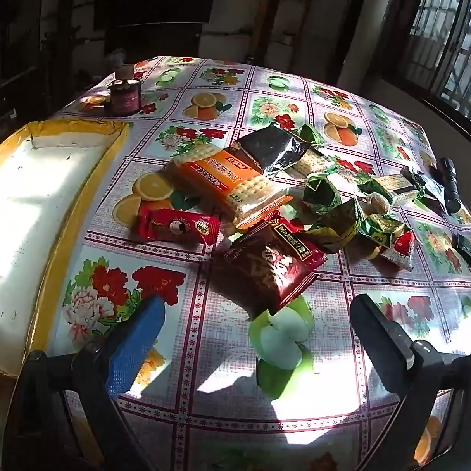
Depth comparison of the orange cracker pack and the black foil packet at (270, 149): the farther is the black foil packet.
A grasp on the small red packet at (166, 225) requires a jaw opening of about 0.026m.
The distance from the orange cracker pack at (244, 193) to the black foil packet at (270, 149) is 0.082m.
